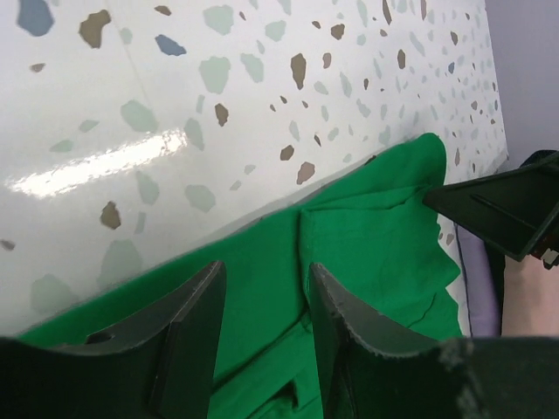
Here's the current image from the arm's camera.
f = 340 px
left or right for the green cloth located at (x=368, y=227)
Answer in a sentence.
It's right for the green cloth located at (x=368, y=227).

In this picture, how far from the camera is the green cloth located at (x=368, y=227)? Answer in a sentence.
I'd say 24.5 cm.

